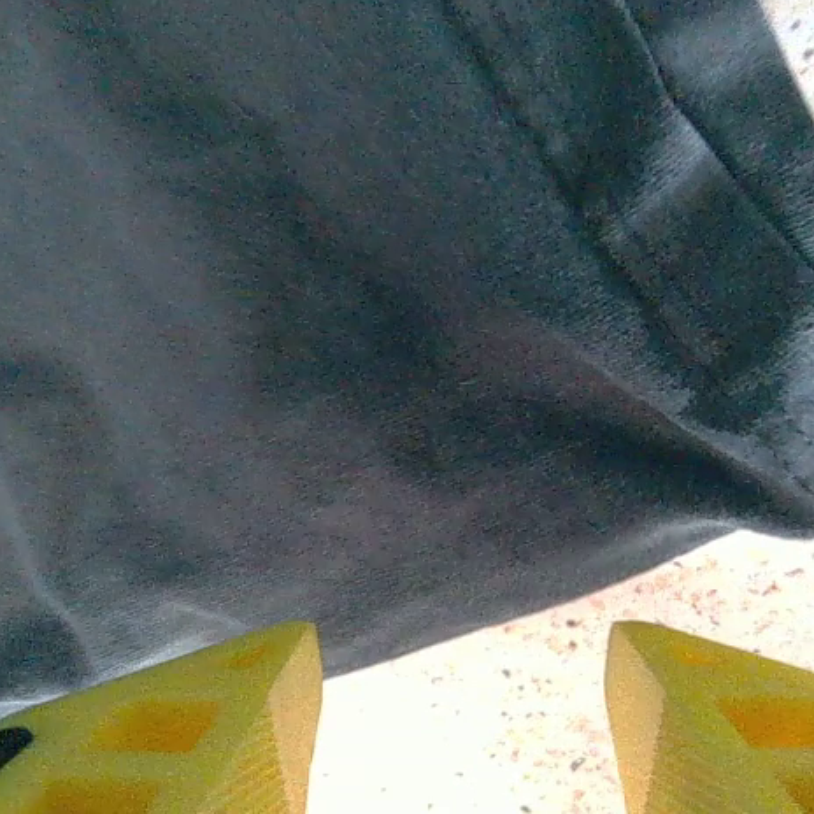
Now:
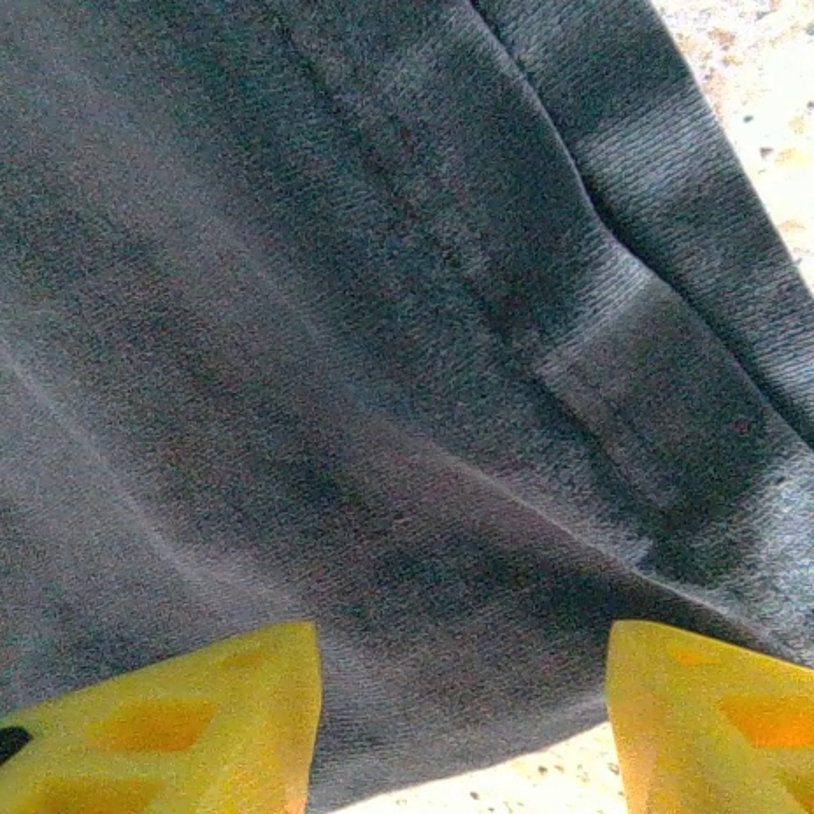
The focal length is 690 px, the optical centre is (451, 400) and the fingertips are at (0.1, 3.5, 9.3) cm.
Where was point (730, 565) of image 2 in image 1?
[762, 409]
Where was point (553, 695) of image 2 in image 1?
[599, 534]
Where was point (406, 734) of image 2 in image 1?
[460, 573]
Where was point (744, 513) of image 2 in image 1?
[776, 357]
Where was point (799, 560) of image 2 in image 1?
out of view
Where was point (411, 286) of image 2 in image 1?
[502, 163]
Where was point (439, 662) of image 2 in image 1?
[499, 502]
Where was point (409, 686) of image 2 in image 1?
[470, 524]
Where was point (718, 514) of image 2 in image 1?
[753, 361]
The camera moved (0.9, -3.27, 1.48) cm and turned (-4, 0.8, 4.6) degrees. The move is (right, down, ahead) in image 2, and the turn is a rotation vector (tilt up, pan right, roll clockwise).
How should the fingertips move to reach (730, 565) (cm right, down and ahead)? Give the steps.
In image 1: (762, 409)
Lens distortion: small
Without the rotation = (762, 409) rotated by (4, -0.8, -4.6) degrees = (749, 336)
Shift in y = 336 - 565 = -229 px
Pixels from centre = 336 - 400 = -64 px
Depth = (focal length * move down - pixels from centre * move ahead) / shift = (690 * (-3.27) - (-64) * 1.48) / (-229) = (-2256.3 - (-94.72)) / (-229) = -2161.58 / (-229) = 9.4 cm
Right of the camera = (x - centre x) * depth / focal length = (730 - 451) * 9.4 / 690 = 3.8 cm
Down from the camera = (y - centre y) * depth / focal length = (565 - 400) * 9.4 / 690 = 2.2 cm
Offset = (right, down, depth) - fingertips = (3.8, 2.2, 9.4) - (0.1, 3.5, 9.3) = (3.7, -1.3, 0.1) cm
Would the fingertips close on that exact spot? maybe
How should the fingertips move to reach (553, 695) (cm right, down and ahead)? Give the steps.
In image 1: (599, 534)
Lens distortion: small
Without the rotation = (599, 534) rotated by (4, -0.8, -4.6) degrees = (596, 473)
Shift in y = 473 - 695 = -222 px
Pixels from centre = 473 - 400 = 73 px
Depth = (focal length * move down - pixels from centre * move ahead) / shift = (690 * (-3.27) - 73 * 1.48) / (-222) = (-2256.3 - 108.04) / (-222) = -2364.34 / (-222) = 10.7 cm
Right of the camera = (x - centre x) * depth / focal length = (553 - 451) * 10.7 / 690 = 1.6 cm
Down from the camera = (y - centre y) * depth / focal length = (695 - 400) * 10.7 / 690 = 4.6 cm
Offset = (right, down, depth) - fingertips = (1.6, 4.6, 10.7) - (0.1, 3.5, 9.3) = (1.5, 1.1, 1.4) cm
Would the fingertips close on that exact spot? maybe
